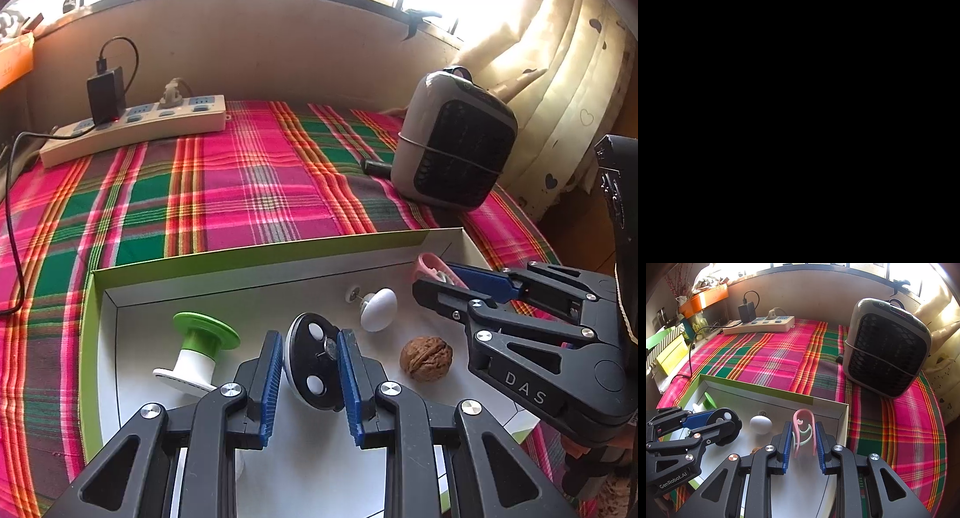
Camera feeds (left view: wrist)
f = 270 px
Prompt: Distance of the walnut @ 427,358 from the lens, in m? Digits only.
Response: 0.122

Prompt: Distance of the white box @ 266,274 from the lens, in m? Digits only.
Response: 0.144

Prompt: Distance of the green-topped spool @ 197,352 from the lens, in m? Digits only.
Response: 0.098

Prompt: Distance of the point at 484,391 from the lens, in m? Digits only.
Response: 0.136

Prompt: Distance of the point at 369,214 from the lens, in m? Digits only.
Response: 0.221

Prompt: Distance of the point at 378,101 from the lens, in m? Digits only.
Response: 0.438

